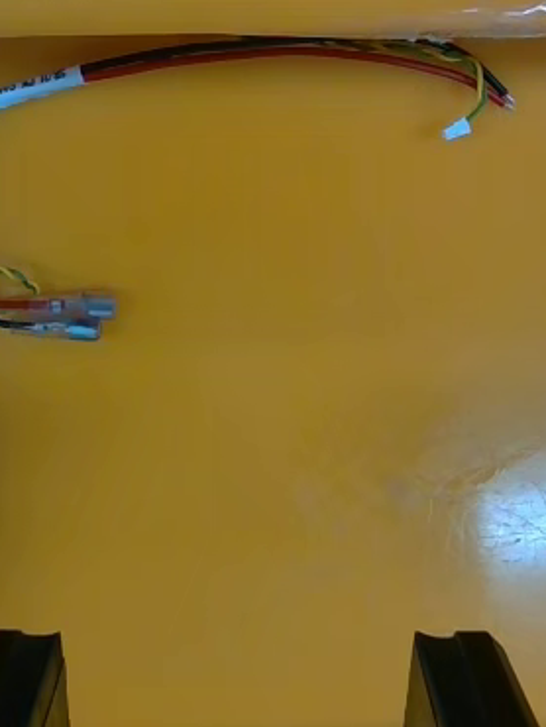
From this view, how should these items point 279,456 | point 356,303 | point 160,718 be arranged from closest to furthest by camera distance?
1. point 356,303
2. point 279,456
3. point 160,718

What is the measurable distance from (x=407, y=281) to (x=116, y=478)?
99mm

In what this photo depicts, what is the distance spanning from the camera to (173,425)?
21.7 cm

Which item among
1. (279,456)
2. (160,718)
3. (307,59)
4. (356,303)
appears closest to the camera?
(307,59)

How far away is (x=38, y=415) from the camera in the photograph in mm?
214

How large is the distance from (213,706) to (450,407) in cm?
13.2

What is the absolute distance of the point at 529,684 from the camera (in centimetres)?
27.1

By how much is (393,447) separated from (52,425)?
3.77 inches

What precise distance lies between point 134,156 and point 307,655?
16.8 cm

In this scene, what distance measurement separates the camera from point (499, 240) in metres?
0.197

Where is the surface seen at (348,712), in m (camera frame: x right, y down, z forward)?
(0.025, 0.115, 0.272)

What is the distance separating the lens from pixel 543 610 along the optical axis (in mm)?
256

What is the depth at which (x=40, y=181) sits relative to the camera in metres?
0.183

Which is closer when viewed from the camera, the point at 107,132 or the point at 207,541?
the point at 107,132

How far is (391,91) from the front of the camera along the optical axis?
0.178 metres

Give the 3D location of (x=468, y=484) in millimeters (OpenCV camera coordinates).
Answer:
(56, 34, 232)

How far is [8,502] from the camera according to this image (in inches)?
8.92

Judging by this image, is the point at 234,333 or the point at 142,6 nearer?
the point at 142,6

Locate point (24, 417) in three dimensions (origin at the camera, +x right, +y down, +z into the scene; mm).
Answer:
(-69, 15, 214)

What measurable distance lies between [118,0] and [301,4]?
2.6 centimetres

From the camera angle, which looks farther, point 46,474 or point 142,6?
point 46,474

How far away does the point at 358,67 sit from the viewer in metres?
0.175

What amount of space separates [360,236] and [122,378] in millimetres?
74
